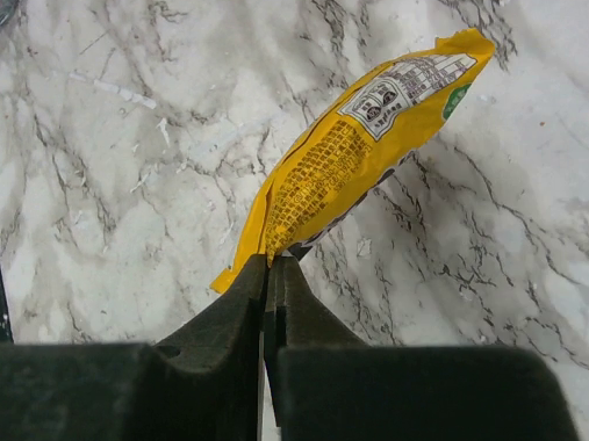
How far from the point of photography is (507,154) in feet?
0.737

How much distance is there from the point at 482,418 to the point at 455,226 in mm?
211

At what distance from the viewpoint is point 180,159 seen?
29.7 centimetres

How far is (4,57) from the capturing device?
14.71 inches

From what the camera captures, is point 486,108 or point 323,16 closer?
point 486,108

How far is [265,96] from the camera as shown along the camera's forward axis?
0.911 feet

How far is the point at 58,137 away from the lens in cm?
34.1

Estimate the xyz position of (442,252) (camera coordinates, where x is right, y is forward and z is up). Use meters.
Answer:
(0.075, 0.233, -0.016)

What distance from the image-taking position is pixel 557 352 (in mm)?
211

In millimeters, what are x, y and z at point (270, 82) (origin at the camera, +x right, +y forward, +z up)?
(-15, 277, 84)

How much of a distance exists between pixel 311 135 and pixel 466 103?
0.122 m

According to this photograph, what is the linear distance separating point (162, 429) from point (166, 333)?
0.892ft

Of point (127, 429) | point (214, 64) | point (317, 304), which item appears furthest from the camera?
point (214, 64)

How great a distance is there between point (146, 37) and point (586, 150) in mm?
280

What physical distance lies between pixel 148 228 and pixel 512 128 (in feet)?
0.740

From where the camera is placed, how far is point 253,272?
12.5cm

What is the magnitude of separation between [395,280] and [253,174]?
0.341 ft

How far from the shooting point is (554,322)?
0.212 meters

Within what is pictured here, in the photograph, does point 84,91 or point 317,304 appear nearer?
point 317,304

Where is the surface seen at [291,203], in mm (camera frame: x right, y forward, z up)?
(-1, 139, 5)

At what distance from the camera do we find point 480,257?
0.226m

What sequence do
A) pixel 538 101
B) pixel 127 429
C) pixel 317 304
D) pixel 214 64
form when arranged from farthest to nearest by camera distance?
pixel 214 64
pixel 538 101
pixel 317 304
pixel 127 429

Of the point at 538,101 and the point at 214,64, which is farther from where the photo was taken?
the point at 214,64
